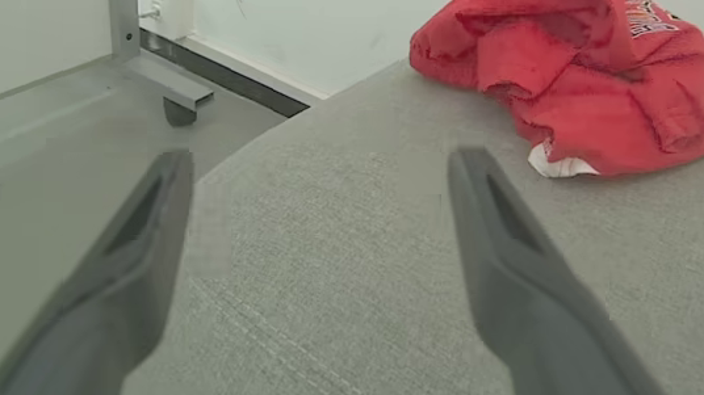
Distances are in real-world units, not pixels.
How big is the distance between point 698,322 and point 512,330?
0.256 meters

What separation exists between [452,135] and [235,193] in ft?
0.461

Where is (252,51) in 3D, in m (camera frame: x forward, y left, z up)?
(1.033, 0.164, 0.243)

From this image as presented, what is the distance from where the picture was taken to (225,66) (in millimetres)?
1063

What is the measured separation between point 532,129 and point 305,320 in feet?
0.598

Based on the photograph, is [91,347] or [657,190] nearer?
[91,347]

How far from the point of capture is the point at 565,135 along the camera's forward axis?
345 millimetres

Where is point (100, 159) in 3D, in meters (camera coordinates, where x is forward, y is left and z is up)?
(0.929, 0.376, 0.057)

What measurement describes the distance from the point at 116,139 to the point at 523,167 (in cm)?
76.4

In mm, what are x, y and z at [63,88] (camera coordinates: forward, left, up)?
(1021, 480, 182)

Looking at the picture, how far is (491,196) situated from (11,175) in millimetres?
919

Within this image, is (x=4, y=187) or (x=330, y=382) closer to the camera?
(x=330, y=382)

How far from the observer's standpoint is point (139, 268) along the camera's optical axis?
0.081 metres

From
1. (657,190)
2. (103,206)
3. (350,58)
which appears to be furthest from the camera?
(350,58)

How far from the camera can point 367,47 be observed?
90.9 centimetres

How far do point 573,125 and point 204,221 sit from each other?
210 mm

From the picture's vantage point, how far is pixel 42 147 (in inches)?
36.66

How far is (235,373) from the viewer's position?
0.305 meters

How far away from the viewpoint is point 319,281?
1.034 feet

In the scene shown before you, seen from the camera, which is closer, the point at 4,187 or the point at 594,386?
the point at 594,386

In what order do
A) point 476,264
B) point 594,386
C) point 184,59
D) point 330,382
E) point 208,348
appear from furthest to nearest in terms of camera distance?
1. point 184,59
2. point 208,348
3. point 330,382
4. point 476,264
5. point 594,386

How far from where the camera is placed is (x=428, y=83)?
1.523 feet

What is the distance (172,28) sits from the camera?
1063 mm
